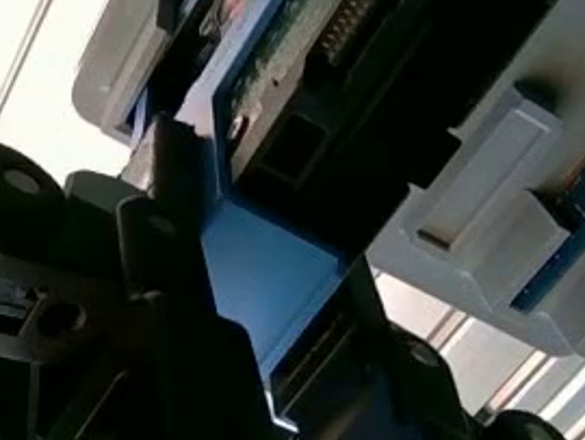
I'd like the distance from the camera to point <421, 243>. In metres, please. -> Approx. 0.291 metres.
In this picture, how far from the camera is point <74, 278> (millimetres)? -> Approx. 103 millimetres.
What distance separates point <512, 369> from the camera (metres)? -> Approx. 0.340 metres.
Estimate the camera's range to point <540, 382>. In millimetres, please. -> Approx. 343 millimetres.
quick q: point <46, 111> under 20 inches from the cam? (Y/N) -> Y.
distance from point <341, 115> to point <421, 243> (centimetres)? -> Approx. 17.8 centimetres.
